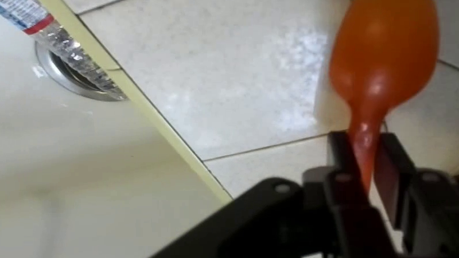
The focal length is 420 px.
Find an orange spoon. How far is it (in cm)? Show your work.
Pixel: (386, 35)
Edge pixels: (332, 52), (413, 96)
Size in the image = sqrt((413 - 332)**2 + (96 - 52)**2) = 92 px
Actual size ~ 3.4 cm
Distance from the camera = focal length * actual size / size in the image = 420 * 3.4 / 92 = 15.5 cm
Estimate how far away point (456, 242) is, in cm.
9.2
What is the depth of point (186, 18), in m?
0.17
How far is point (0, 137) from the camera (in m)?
0.51
